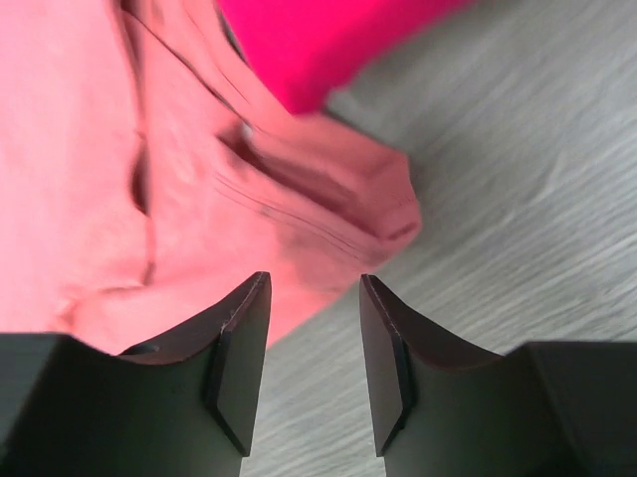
[request] Which is at less depth: pixel (356, 269) or pixel (106, 266)?
[reply] Pixel (356, 269).
[request] What's the front-to-back distance from pixel (526, 134) to pixel (298, 391), relative to the camera in inches? No need to be exact. Spell it out.
[reply] Three inches.
[request] How far away from the viewer does pixel (313, 146) sit in inches? No need to be exact. Spell it out.
[reply] Seven inches.
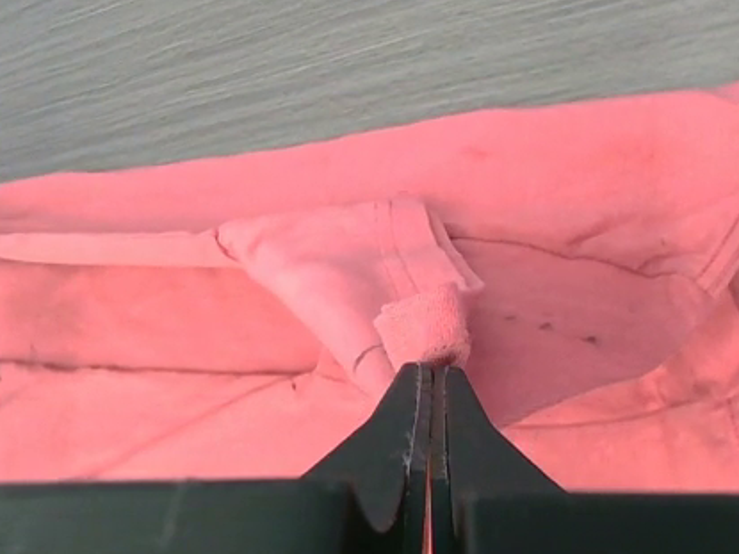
[request] Which is at less depth: pixel (27, 182) or pixel (98, 259)?
[reply] Pixel (98, 259).
[request] How far away from the viewer does pixel (95, 218) sit in inches? No need to be exact. Spell it out.
[reply] Twenty inches.
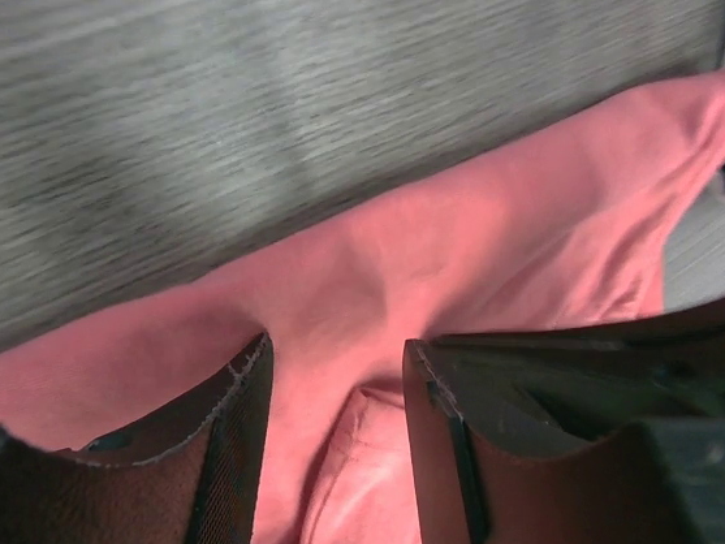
[request] Which is at less depth: pixel (48, 315) or pixel (551, 251)?
[reply] Pixel (48, 315).
[request] How far away from the viewer does pixel (432, 9) sit in inches? No need to be exact. Spell it out.
[reply] Six inches.
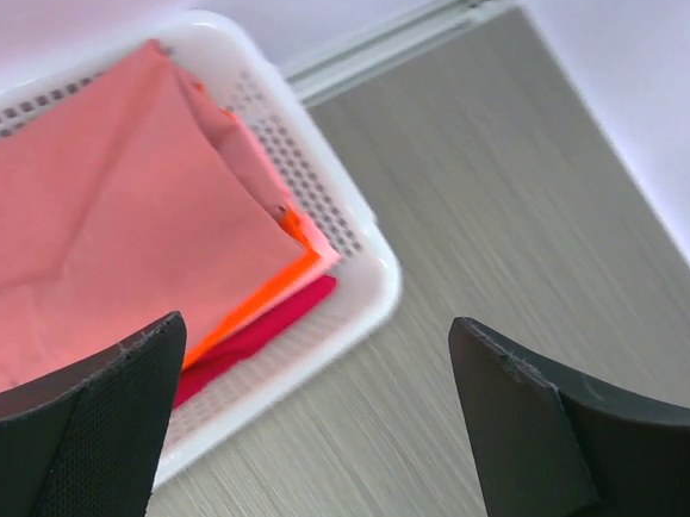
[request] Which is at less depth: pixel (411, 92) or pixel (155, 180)?
[reply] Pixel (155, 180).
[request] How far away from the viewer does pixel (30, 210) sit in inches? No need to be exact. Spell it out.
[reply] Eleven inches.
